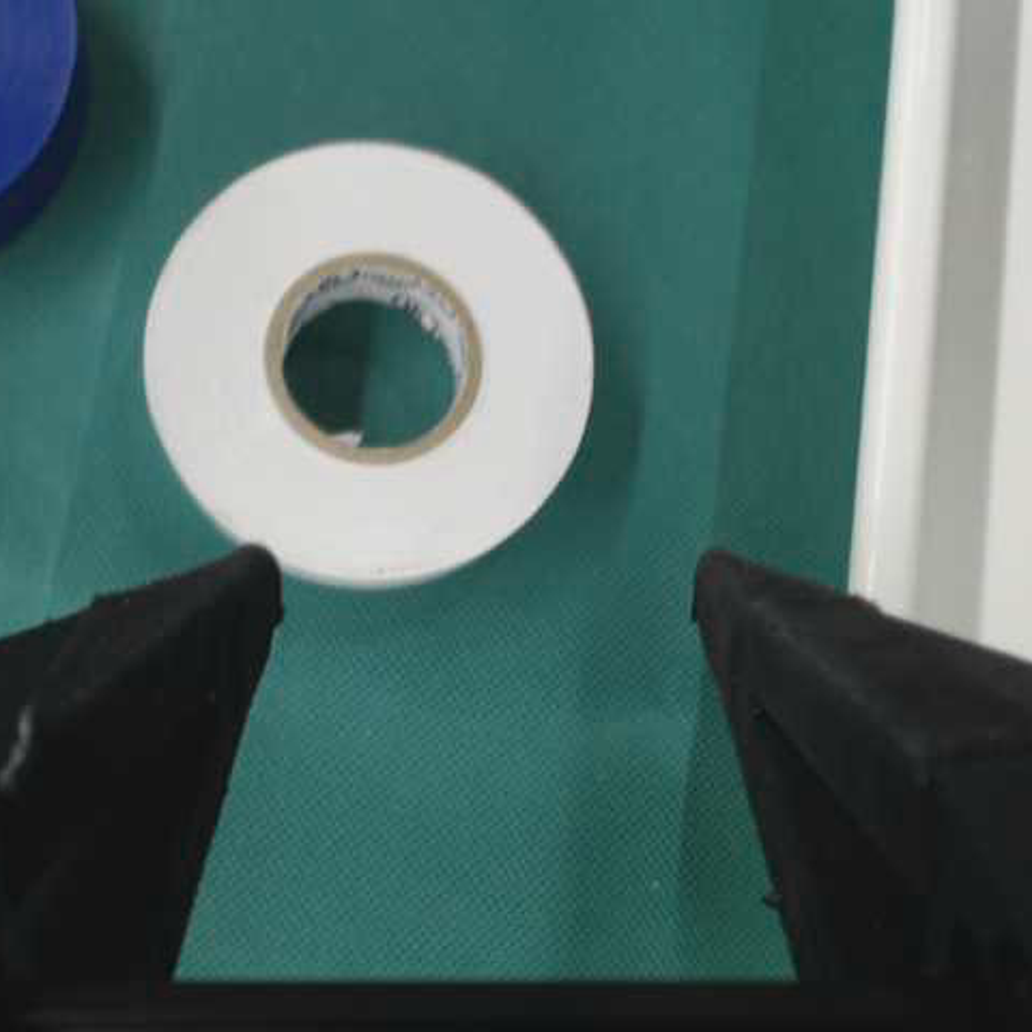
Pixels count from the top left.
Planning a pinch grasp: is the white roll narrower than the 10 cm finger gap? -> Yep
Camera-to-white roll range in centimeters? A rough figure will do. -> 24
